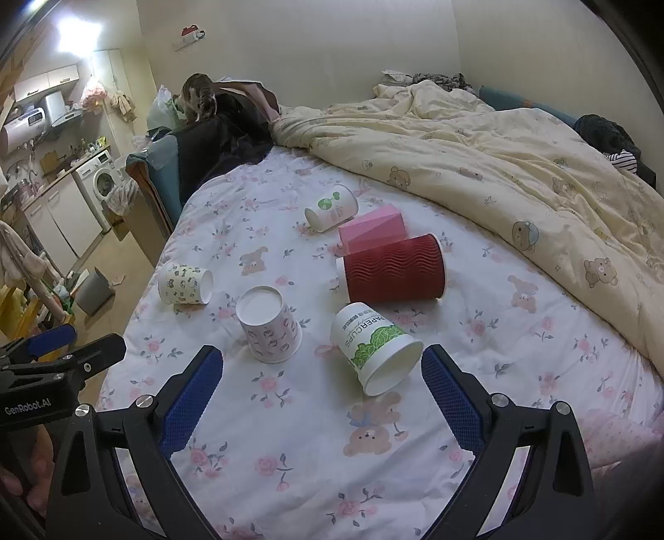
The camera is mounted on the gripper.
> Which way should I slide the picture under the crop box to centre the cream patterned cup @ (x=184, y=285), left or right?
right
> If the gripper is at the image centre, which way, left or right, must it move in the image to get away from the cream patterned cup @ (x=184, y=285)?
right
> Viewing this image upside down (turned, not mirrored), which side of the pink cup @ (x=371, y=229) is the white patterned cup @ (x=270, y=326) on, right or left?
right
